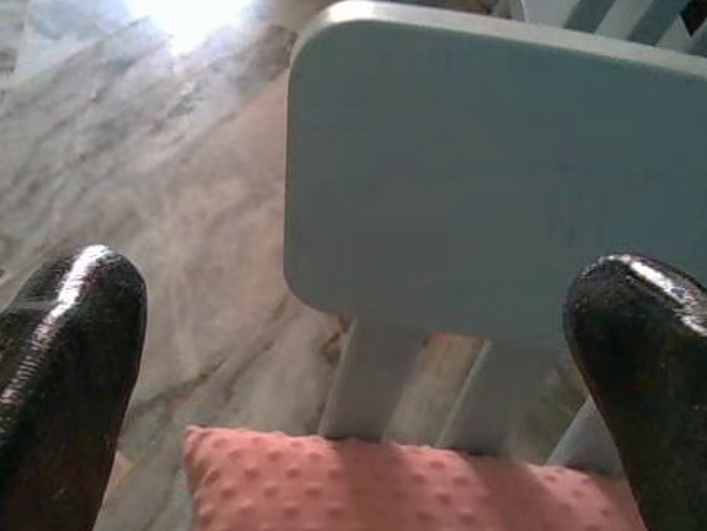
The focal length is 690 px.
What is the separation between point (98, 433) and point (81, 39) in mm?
1365

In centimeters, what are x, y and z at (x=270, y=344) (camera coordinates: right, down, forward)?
(-11.7, 10.8, 95.3)

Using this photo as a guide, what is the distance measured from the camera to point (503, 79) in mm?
328

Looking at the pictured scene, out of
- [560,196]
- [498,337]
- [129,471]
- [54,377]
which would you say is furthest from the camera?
[129,471]

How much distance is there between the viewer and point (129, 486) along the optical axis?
2.631 ft

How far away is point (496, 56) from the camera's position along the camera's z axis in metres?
0.32

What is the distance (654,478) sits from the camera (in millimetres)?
86

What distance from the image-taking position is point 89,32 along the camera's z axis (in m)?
1.29

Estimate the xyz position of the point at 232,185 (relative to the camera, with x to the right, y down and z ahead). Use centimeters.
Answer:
(-20.2, -13.5, 111.9)

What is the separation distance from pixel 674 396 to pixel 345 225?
0.997 ft

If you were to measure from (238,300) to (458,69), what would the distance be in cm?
70.9

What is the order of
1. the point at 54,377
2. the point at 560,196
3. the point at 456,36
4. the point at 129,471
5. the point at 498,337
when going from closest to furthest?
the point at 54,377, the point at 456,36, the point at 560,196, the point at 498,337, the point at 129,471

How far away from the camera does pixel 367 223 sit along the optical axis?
37.9 cm

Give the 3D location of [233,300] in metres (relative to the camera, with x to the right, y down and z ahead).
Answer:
(-0.174, 0.049, 0.982)

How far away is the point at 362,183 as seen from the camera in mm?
361

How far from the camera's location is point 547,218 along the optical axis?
378mm

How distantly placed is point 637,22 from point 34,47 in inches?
40.73

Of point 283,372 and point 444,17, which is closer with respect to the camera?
point 444,17

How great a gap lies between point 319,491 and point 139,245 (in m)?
0.65

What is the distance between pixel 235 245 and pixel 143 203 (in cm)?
16.3

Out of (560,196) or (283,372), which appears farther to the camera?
(283,372)

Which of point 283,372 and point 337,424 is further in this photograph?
point 283,372

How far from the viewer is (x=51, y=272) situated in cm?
8.8
